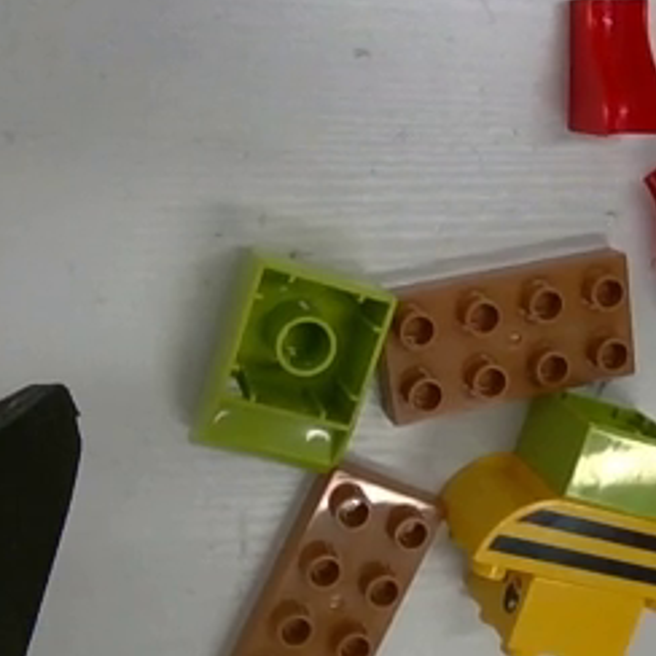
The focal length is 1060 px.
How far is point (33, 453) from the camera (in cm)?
13.7
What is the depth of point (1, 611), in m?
0.126
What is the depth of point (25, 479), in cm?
13.4
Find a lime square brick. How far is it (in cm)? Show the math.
Position in the image: (302, 334)
Endpoints: (265, 455), (323, 273)
Size in the image = sqrt((323 - 265)**2 + (455 - 273)**2) = 191 px
True size ~ 4.2 cm
Distance = focal length * true size / size in the image = 1060 * 4.2 / 191 = 23.3 cm
